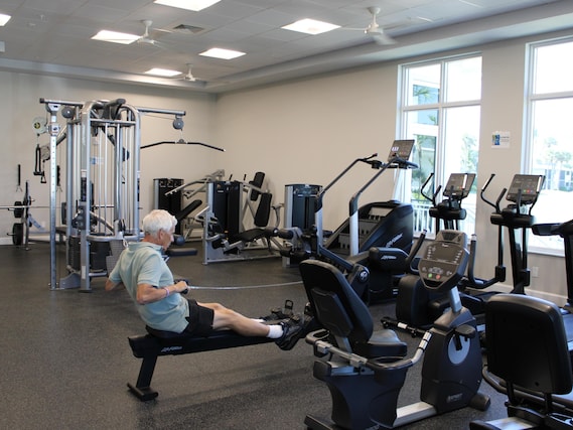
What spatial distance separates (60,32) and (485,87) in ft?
18.1

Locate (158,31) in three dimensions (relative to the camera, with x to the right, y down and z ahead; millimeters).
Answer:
(-1659, -2379, 7201)

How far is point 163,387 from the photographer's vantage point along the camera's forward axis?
3515 mm

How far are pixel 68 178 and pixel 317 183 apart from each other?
4.10 metres

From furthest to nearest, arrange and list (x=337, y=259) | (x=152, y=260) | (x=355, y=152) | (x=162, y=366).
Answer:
(x=355, y=152)
(x=337, y=259)
(x=162, y=366)
(x=152, y=260)

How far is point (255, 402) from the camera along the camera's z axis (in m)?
3.30

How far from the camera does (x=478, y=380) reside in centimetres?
324

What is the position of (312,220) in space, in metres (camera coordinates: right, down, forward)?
(0.41, 0.08, 8.71)

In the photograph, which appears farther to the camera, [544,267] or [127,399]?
[544,267]

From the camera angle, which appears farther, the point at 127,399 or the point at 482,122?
the point at 482,122

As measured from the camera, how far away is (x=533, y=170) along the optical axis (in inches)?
245

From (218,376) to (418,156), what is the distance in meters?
4.97

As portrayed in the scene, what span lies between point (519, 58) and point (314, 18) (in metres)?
2.37

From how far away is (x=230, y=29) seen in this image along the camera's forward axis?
22.9ft

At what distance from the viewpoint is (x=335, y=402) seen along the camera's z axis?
9.19ft

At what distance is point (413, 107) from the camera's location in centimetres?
755

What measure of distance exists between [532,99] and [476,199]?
132cm

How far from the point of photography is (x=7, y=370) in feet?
12.4

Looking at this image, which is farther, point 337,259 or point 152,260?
point 337,259

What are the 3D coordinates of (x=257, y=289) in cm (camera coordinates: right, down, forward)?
(-34, 87, 648)

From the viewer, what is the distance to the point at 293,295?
20.3 feet

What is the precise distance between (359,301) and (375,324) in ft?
7.78

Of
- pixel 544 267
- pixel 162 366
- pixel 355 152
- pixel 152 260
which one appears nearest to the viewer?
pixel 152 260
